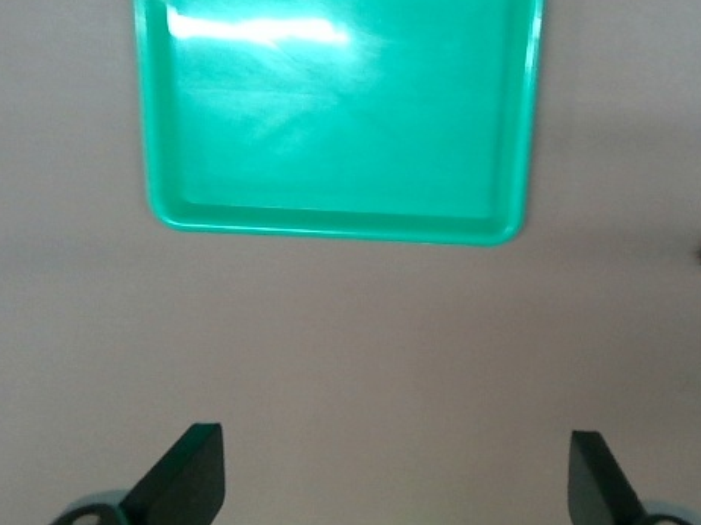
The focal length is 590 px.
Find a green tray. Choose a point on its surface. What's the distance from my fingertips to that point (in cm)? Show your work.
Where the fingertips would meet: at (397, 464), depth ~ 16.4 cm
Green tray: at (340, 84), depth ~ 52.3 cm
Ahead = object depth - fingertip depth = 52.3 - 16.4 = 35.9 cm
Right of the fingertips ~ -7.3 cm
Down from the fingertips ~ -20.2 cm
Straight-line distance = sqrt(ahead**2 + right**2 + down**2) = sqrt(35.9**2 + (-7.3)**2 + (-20.2)**2) = 41.8 cm
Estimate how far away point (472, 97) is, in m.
0.528
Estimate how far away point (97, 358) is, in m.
0.592
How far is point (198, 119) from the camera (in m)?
0.529
